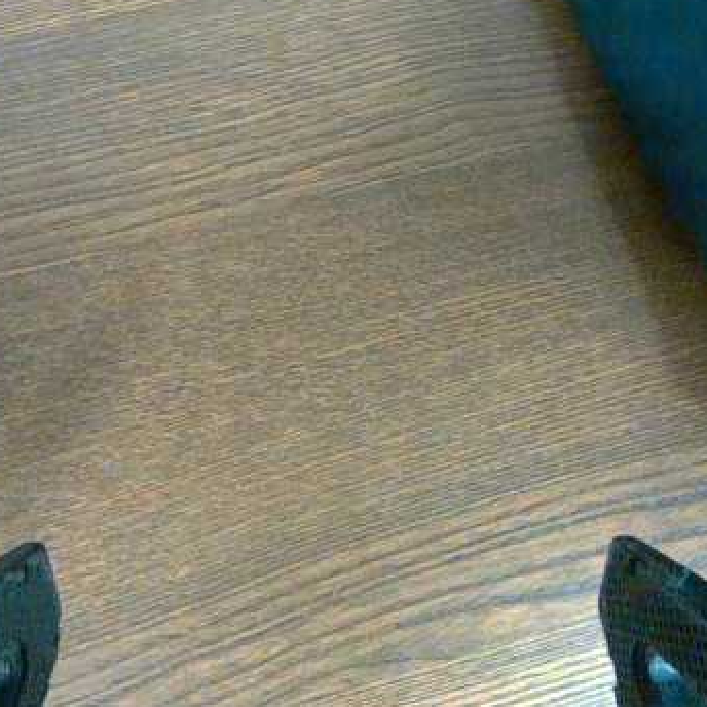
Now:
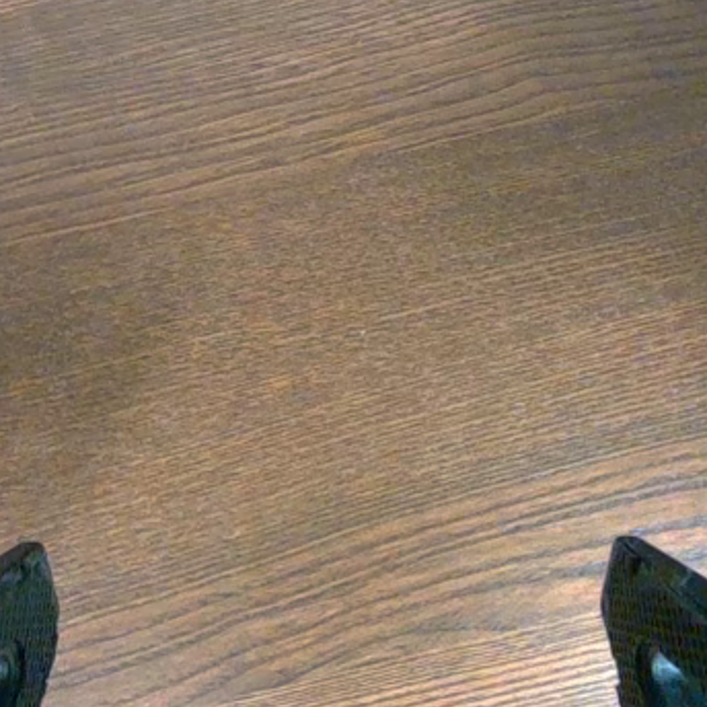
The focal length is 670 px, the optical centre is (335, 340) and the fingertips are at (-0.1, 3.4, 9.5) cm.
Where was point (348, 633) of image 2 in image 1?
[294, 669]
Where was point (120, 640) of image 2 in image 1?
[63, 688]
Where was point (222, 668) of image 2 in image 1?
out of view
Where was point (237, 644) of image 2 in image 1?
[182, 686]
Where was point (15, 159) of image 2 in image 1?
out of view
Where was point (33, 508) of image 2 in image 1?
out of view
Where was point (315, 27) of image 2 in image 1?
[254, 72]
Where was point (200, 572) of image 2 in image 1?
[145, 614]
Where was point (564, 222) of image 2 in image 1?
[494, 259]
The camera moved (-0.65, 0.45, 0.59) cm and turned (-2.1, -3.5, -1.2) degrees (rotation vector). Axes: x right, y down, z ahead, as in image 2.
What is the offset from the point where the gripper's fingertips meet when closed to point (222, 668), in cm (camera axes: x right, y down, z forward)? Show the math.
Match in image 1: out of view, so can't triangulate
Depth ≈ 21.2 cm
Right of the camera = (x − centre x) × depth / focal length = (222 − 335) × 21.2 / 670 = -3.6 cm
Down from the camera = (y − centre y) × depth / focal length = (668 − 340) × 21.2 / 670 = 10.4 cm
Offset = (right, down, depth) − fingertips = (-3.6, 10.4, 21.2) − (-0.1, 3.4, 9.5) = (-3.5, 7.0, 11.7) cm
Would closing now pinch that exact spot? no
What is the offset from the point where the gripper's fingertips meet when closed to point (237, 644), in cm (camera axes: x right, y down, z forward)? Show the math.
Match in image 1: (182, 686)
Lens distortion: small, but there's too little parallax to triangulate reliably
Depth ≈ 21.4 cm
Right of the camera = (x − centre x) × depth / focal length = (237 − 335) × 21.4 / 670 = -3.1 cm
Down from the camera = (y − centre y) × depth / focal length = (644 − 340) × 21.4 / 670 = 9.7 cm
Offset = (right, down, depth) − fingertips = (-3.1, 9.7, 21.4) − (-0.1, 3.4, 9.5) = (-3.0, 6.3, 11.9) cm
Would closing now pinch that exact spot? no
